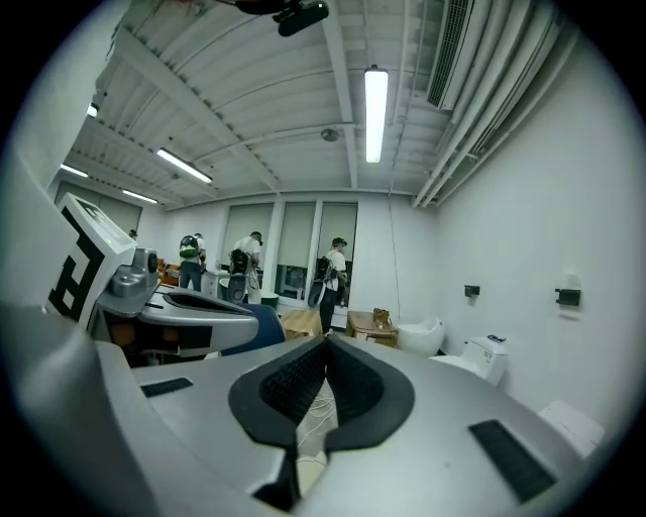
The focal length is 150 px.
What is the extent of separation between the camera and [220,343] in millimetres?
94

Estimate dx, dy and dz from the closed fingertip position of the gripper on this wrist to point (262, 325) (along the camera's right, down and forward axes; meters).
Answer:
(-0.427, 0.383, 0.835)

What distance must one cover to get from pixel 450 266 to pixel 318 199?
111.77 inches

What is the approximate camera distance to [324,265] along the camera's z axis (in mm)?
2583

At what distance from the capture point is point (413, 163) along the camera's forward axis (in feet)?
6.774

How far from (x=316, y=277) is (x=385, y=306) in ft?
4.572

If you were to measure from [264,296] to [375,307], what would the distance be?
215.0 cm

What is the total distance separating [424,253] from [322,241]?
2051 millimetres

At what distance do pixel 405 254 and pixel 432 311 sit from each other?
3.889 ft

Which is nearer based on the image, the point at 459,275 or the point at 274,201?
the point at 459,275

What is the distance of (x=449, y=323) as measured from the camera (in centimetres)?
184.1

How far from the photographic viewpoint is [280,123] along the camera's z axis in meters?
1.616

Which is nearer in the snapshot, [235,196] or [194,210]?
[235,196]

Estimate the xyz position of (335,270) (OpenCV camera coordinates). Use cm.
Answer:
(13.8, 15.3, 254.1)

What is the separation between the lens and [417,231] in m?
2.673

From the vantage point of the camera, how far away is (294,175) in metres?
2.887

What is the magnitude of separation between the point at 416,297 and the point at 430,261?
28.76 inches

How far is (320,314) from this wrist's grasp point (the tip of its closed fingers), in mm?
2600

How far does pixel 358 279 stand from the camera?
287.3 centimetres

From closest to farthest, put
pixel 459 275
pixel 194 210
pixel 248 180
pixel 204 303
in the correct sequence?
1. pixel 204 303
2. pixel 459 275
3. pixel 248 180
4. pixel 194 210

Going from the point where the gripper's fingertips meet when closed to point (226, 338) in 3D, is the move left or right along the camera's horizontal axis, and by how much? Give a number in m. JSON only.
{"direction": "left", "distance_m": 0.071}

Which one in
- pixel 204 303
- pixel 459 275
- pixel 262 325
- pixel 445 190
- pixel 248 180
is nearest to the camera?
pixel 204 303

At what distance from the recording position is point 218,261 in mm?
3582

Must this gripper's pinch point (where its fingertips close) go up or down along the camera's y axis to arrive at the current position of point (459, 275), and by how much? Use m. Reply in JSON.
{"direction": "down", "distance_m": 0.149}

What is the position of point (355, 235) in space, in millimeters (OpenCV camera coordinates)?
(560, -497, 2962)

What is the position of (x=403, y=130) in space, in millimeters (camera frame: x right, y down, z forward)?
(981, -1687, 1504)

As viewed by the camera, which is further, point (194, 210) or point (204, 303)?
point (194, 210)
